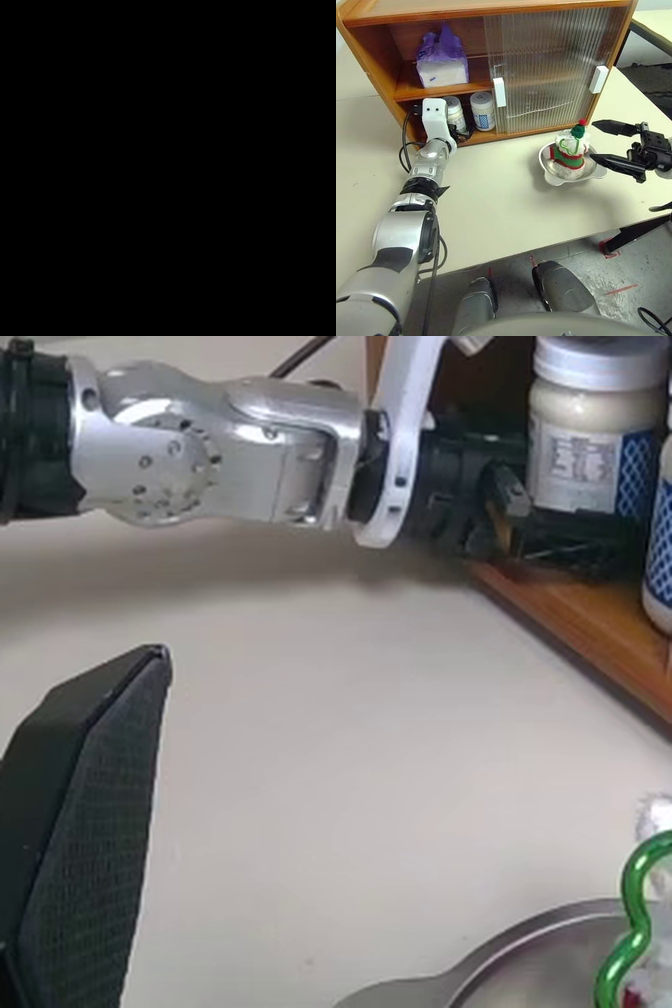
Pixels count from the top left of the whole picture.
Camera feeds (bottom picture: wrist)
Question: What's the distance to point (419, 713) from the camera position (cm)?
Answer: 39.1 cm, roughly.

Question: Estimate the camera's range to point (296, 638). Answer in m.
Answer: 0.435 m or so.

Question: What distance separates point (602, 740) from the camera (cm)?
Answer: Point (602, 740) sits about 36.8 cm away.

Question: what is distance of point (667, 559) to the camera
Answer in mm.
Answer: Estimated at 355 mm.

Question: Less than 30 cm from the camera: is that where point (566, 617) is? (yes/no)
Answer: No

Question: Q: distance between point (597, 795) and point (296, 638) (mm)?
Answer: They're about 147 mm apart.

